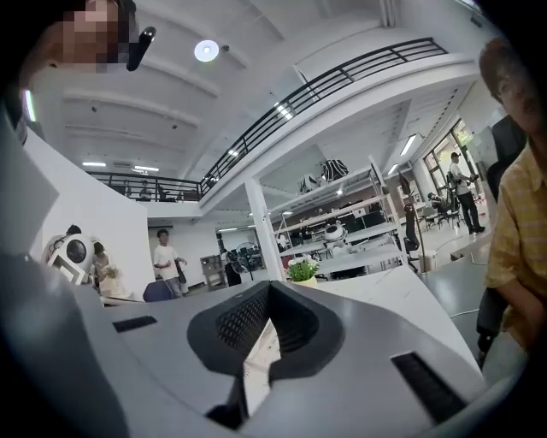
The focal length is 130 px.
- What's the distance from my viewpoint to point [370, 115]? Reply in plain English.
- Close to 1.61 m.
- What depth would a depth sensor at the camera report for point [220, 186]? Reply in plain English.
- Somewhere near 3.08 m.
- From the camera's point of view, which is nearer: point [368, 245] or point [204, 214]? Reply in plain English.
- Point [368, 245], I think.
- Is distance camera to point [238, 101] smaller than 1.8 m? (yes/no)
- no
